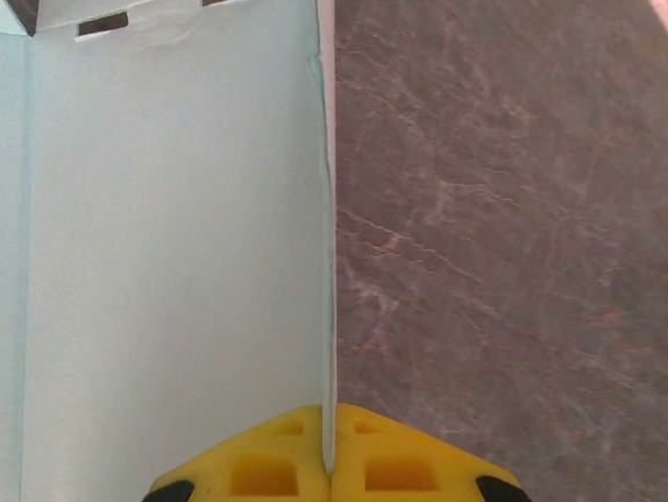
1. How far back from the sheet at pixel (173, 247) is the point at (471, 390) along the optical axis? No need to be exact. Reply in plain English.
Estimated 4 inches.
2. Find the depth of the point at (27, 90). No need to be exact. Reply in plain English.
Somewhere near 5 inches.
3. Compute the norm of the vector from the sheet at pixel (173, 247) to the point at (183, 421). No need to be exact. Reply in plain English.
Just about 2 inches.
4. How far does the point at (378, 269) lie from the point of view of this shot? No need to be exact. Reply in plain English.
Close to 8 inches.
